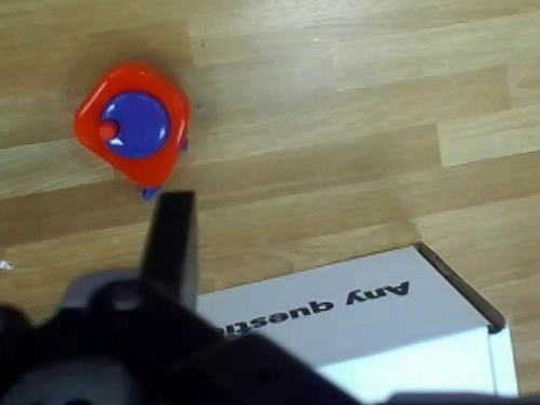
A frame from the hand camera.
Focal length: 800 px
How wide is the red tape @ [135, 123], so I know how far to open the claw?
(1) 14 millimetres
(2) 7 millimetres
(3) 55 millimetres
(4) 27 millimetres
(3)
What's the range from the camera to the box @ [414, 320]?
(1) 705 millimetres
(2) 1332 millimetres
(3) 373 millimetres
(3)
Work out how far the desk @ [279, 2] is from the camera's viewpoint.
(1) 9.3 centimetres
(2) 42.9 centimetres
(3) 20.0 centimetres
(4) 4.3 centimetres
(2)
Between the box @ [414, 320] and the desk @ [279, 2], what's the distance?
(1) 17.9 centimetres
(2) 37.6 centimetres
(1)
